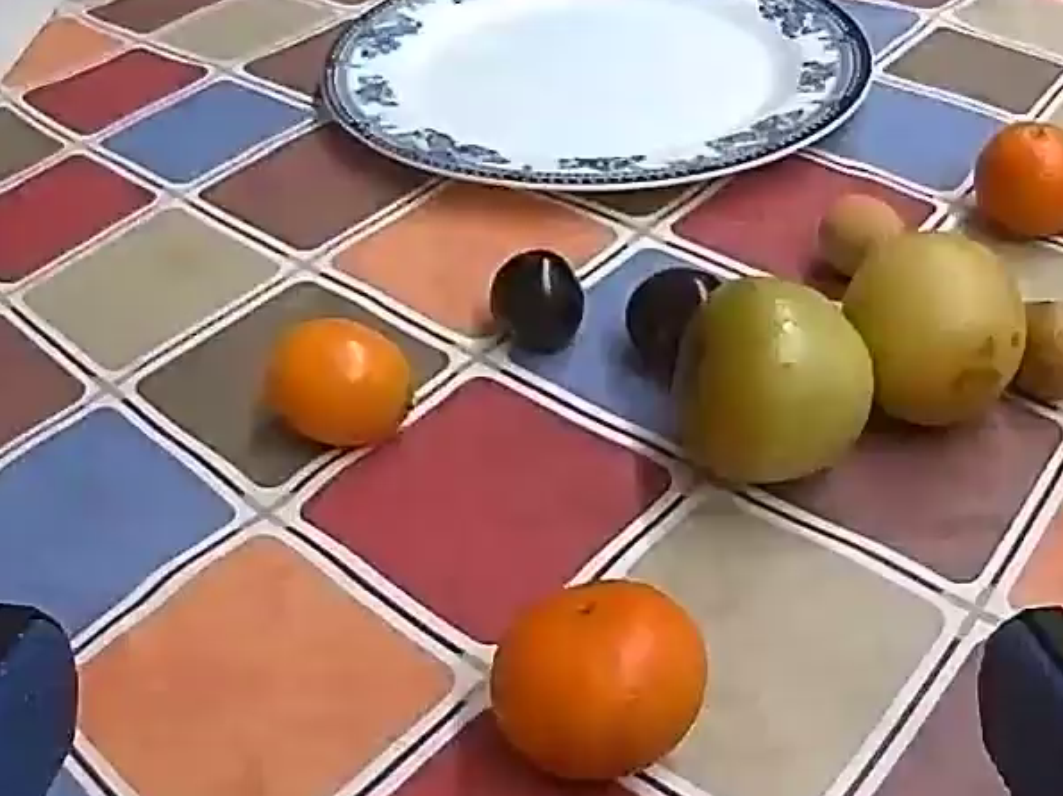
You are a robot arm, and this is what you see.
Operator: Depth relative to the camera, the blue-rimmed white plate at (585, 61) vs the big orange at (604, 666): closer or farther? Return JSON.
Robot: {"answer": "farther"}
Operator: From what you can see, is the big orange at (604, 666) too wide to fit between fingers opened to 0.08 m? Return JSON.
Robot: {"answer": false}
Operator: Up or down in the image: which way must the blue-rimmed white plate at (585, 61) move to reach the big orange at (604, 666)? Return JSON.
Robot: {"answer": "down"}
